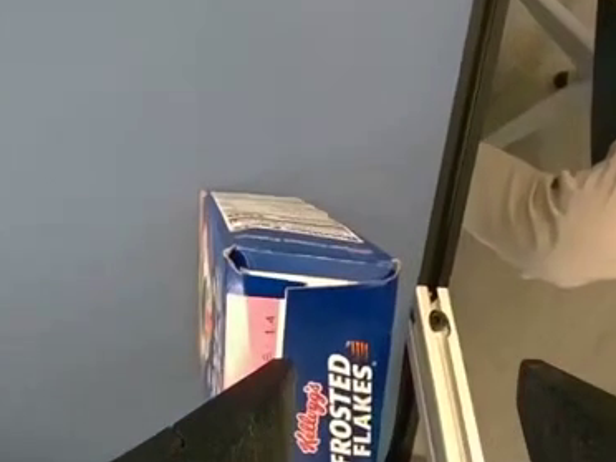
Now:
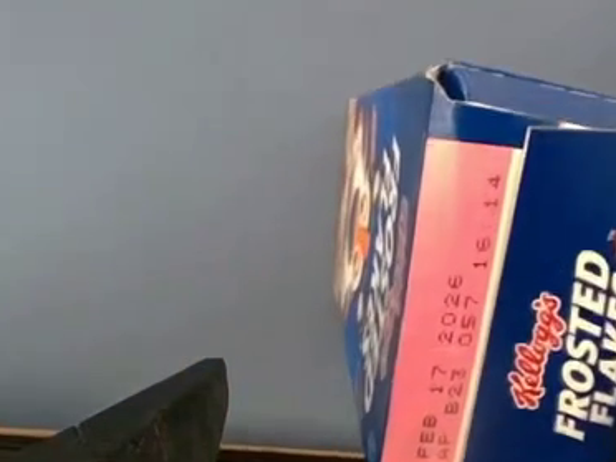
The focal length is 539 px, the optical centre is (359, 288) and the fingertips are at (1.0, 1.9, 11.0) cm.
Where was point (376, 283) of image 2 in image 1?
[216, 364]
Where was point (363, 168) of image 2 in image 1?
[207, 264]
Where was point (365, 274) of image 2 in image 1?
[210, 352]
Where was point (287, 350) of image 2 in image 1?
[162, 399]
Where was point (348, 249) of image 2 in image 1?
[202, 323]
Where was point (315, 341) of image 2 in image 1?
[186, 390]
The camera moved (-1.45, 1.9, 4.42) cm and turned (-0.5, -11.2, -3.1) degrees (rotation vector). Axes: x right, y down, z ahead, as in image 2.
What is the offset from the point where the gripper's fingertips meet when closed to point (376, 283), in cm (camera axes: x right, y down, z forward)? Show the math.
Match in image 1: (216, 364)
Lens distortion: small
Without the rotation = (216, 364) rotated by (0.5, 11.2, 3.1) degrees = (321, 352)
Shift in y = 352 - 283 = 69 px
Pixels from centre = 352 - 288 = 64 px
Depth = (focal length * move down - pixels from centre * move ahead) / shift = (539 * 1.9 - 64 * 4.42) / 69 = (1024.1 - 282.88) / 69 = 741.22 / 69 = 10.7 cm
Right of the camera = (x - centre x) * depth / focal length = (376 - 359) * 10.7 / 539 = 0.3 cm
Down from the camera = (y - centre y) * depth / focal length = (283 - 288) * 10.7 / 539 = -0.1 cm
Offset = (right, down, depth) - fingertips = (0.3, -0.1, 10.7) - (1.0, 1.9, 11.0) = (-0.7, -2.0, -0.3) cm
Is that point where the fingertips would close? no
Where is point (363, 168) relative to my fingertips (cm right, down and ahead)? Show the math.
Match in image 1: (207, 264)
Lens distortion: small
Without the rotation = (207, 264) rotated by (0.5, 11.2, 3.1) degrees = (318, 255)
Shift in y = 255 - 168 = 87 px
Pixels from centre = 255 - 288 = -33 px
Depth = (focal length * move down - pixels from centre * move ahead) / shift = (539 * 1.9 - (-33) * 4.42) / 87 = (1024.1 - (-145.86)) / 87 = 1169.96 / 87 = 13.4 cm
Right of the camera = (x - centre x) * depth / focal length = (363 - 359) * 13.4 / 539 = 0.1 cm
Down from the camera = (y - centre y) * depth / focal length = (168 - 288) * 13.4 / 539 = -3.0 cm
Offset = (right, down, depth) - fingertips = (0.1, -3.0, 13.4) - (1.0, 1.9, 11.0) = (-0.9, -4.9, 2.4) cm
Is that point where the fingertips would close? no
